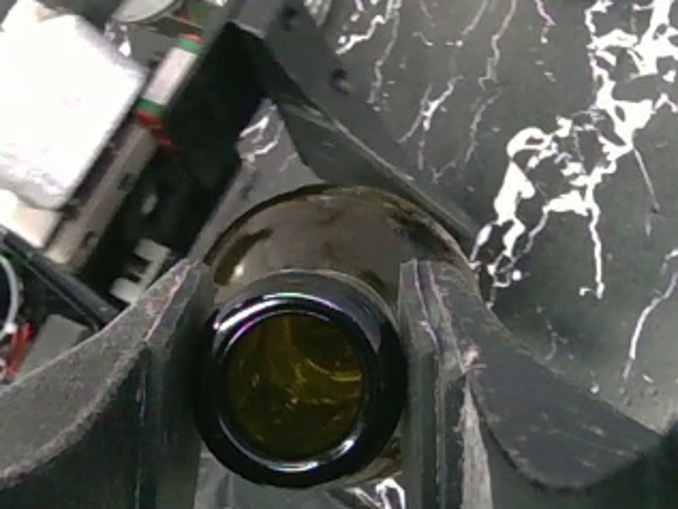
Of the spot at pixel [497, 225] and the spot at pixel [319, 422], the shallower in depth is the spot at pixel [319, 422].
From the look of it, the spot at pixel [390, 343] is 141 mm from the camera.
From the camera, the spot at pixel [514, 319] is more distant than the spot at pixel [187, 394] by 344 mm.
